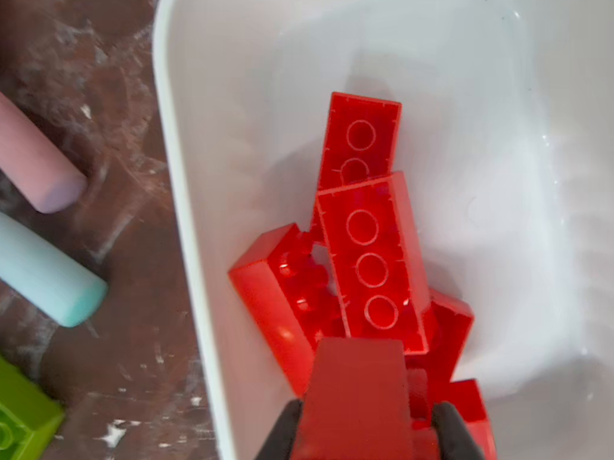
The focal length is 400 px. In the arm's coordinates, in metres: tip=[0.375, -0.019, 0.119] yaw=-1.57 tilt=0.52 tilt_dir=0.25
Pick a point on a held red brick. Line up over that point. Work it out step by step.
Held red brick: at (355, 387)
Spot straight below the gripper: (358, 420)
Error right in the picture: about 0.002 m
Error up in the picture: about 0.014 m
Picture right, in the arm's axes = (cos(yaw), sin(yaw)) = (cos(-1.57), sin(-1.57)) = (0.001, -1.000)
Picture up, in the arm's axes = (-sin(yaw), cos(yaw)) = (1.000, 0.001)
Move = error right * picture right + error up * picture up = 0.002 * (0.001, -1.000) + 0.014 * (1.000, 0.001) = (0.014, -0.002) m
Goal = tip + move = (0.375, -0.019) + (0.014, -0.002) = (0.389, -0.021) m
Distance to move = sqrt(0.014^2 + (-0.002)^2) = 0.014 m
Lined up to begin with (within 0.02 m)? 0.014 < 0.02, so yes
